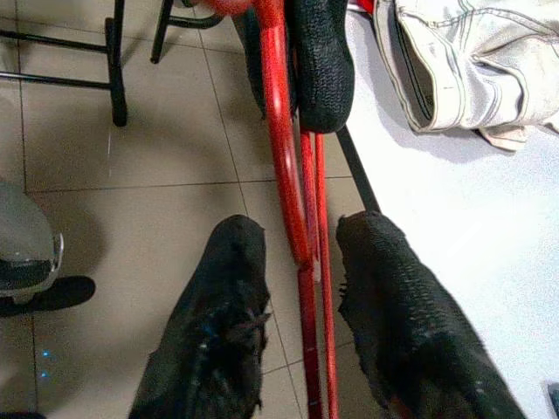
Input: What is the distance between the camera and the spot at pixel (410,212) in centimeters?
Output: 30.8 centimeters.
Input: What is the distance between the camera and the spot at pixel (370,140) in centimeters?
Output: 32.1 centimeters.
Input: What is the distance between the camera and the spot at pixel (18,392) in centimeters?
Output: 63.0 centimeters.
Input: What is the distance between the camera and the spot at pixel (109,128) in centimeters?
Output: 89.3 centimeters.
